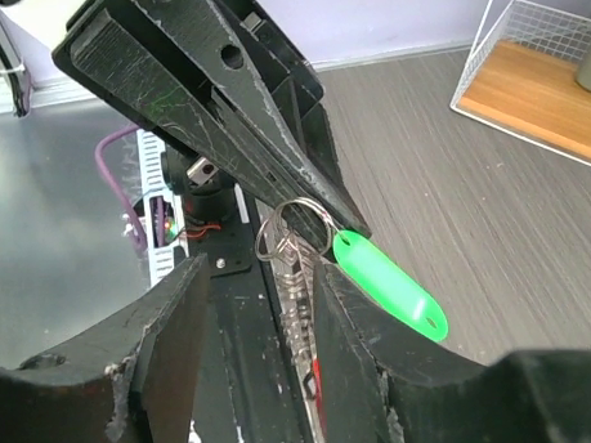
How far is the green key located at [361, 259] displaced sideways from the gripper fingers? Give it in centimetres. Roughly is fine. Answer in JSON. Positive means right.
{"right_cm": 3}
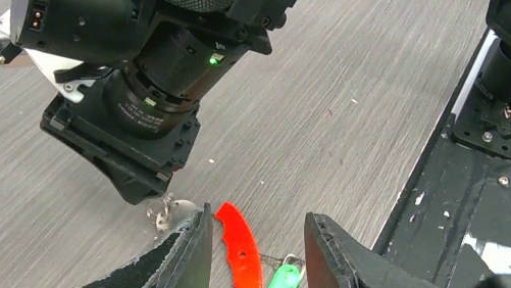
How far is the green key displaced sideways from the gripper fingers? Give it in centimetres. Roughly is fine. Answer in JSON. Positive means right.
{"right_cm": 2}
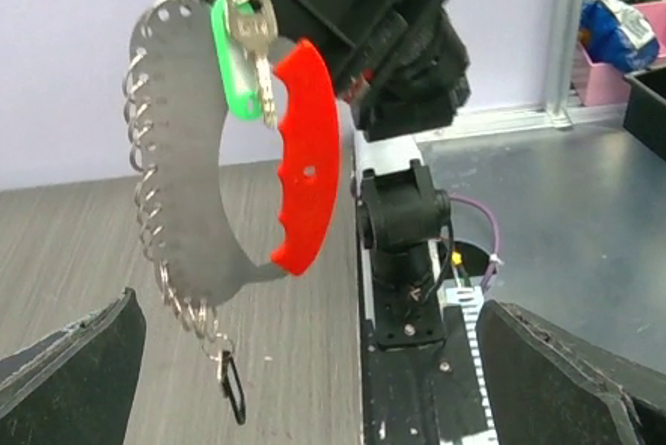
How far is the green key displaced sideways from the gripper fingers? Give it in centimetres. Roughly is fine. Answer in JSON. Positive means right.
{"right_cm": -3}
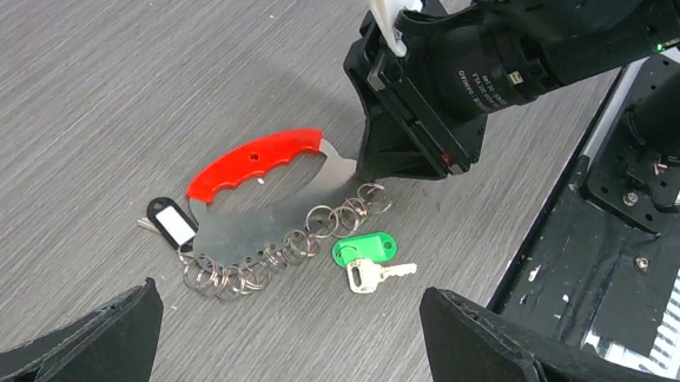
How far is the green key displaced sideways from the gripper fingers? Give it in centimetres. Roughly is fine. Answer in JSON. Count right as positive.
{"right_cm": 6}
